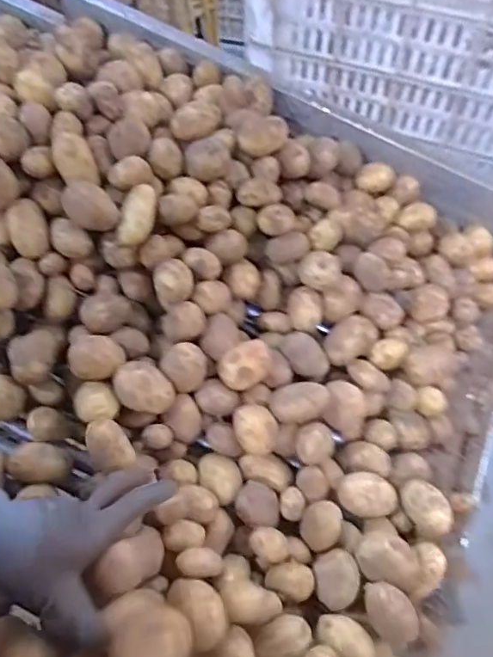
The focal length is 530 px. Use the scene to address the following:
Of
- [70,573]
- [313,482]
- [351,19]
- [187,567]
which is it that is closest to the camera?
[70,573]

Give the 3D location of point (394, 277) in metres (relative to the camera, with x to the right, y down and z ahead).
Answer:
(0.181, -0.062, 0.652)

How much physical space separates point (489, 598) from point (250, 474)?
1.096 feet

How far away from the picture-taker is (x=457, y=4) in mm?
598

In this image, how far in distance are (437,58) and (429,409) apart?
417 mm

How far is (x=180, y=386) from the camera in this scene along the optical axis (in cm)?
54.2

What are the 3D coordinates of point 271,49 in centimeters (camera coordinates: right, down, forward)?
(3.2, -35.6, 70.3)

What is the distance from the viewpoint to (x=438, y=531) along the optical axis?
0.525m

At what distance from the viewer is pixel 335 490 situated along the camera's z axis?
0.532m

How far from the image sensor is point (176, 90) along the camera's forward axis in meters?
0.688

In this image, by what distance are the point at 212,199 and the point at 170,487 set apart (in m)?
0.329

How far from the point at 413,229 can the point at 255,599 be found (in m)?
0.497

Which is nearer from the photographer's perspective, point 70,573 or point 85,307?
point 70,573

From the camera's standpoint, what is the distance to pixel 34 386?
54.1 centimetres

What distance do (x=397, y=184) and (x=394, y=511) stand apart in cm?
41.1

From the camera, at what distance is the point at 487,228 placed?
0.737m

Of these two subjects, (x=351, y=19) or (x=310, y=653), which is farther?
(x=351, y=19)

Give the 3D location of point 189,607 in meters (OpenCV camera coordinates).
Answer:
(-0.044, 0.216, 0.395)

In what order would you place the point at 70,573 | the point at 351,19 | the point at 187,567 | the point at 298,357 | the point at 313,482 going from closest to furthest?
the point at 70,573
the point at 187,567
the point at 313,482
the point at 298,357
the point at 351,19

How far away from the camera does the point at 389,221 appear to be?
0.711m

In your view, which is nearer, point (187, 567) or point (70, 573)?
point (70, 573)

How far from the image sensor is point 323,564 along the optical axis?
0.479 m

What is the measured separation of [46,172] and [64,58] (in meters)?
0.170
